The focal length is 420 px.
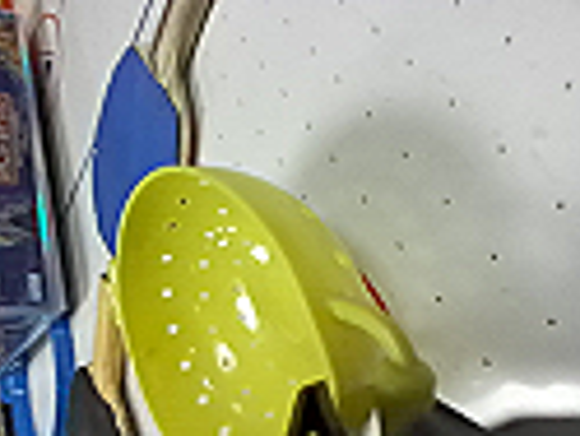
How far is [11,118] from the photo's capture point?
47.1 centimetres

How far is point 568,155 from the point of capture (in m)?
0.123

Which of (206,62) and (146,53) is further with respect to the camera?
(146,53)

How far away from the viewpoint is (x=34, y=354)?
542 millimetres

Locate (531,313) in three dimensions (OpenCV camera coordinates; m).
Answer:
(0.076, 0.030, 0.130)

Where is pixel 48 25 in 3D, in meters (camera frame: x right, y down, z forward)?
(-0.309, -0.248, 0.550)

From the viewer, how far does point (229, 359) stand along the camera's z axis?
0.187 m

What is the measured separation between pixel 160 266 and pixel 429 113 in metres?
0.128

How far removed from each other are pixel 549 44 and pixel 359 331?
108 millimetres

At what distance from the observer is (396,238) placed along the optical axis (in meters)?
0.168

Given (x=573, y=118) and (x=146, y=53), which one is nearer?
(x=573, y=118)

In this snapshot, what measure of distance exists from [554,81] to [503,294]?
0.069 m

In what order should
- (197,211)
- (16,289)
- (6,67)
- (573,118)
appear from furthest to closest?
1. (6,67)
2. (16,289)
3. (197,211)
4. (573,118)

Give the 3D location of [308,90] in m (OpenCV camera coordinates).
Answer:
(0.009, -0.063, 0.207)

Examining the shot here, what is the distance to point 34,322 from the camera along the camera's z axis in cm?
41.4

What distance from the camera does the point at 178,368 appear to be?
7.33 inches

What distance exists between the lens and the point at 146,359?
0.185m

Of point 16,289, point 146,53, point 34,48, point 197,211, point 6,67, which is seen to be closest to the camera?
point 197,211

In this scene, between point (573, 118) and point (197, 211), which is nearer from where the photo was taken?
point (573, 118)

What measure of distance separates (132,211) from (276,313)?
0.072m

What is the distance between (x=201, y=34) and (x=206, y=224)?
0.539ft

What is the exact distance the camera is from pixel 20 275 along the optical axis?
1.303 ft

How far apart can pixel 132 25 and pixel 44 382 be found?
0.426m
